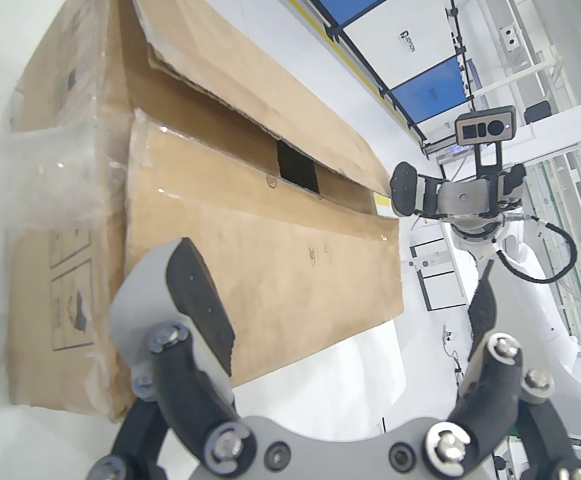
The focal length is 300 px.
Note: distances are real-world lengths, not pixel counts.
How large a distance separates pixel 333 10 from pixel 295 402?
302.3cm

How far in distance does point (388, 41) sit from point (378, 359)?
328.0cm

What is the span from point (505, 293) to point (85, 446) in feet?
0.965

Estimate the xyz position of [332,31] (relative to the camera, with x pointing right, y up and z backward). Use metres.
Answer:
(0.366, 1.871, -2.637)

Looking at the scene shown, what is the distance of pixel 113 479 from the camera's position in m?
0.071

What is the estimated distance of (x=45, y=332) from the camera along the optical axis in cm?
15.2

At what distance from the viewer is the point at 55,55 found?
18.7 centimetres

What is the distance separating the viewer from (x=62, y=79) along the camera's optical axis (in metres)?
0.172

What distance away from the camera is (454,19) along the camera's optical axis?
2.705 meters

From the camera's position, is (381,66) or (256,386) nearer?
(256,386)

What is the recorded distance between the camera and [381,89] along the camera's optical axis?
3562 mm

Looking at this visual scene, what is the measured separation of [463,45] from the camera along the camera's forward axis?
3046 mm

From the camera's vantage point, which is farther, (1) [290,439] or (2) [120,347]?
(2) [120,347]

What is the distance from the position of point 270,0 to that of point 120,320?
2449 millimetres

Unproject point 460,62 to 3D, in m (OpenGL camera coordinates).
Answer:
(2.025, 2.157, -3.298)

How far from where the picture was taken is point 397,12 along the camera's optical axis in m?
2.567

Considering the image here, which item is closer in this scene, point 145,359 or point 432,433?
point 432,433

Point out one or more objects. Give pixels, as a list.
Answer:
- cardboard box [257, 229]
